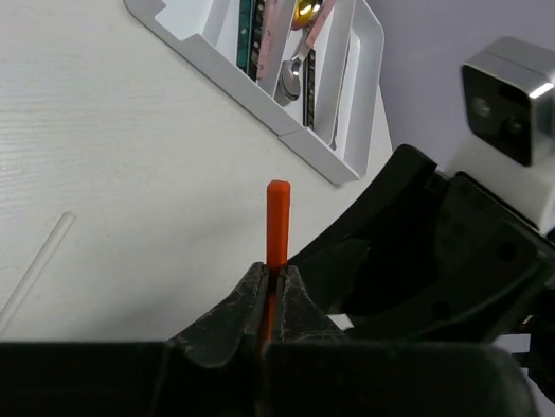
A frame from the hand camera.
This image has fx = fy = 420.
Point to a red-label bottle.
not in frame
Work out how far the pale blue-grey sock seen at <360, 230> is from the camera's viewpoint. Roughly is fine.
not in view
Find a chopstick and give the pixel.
<276, 218>
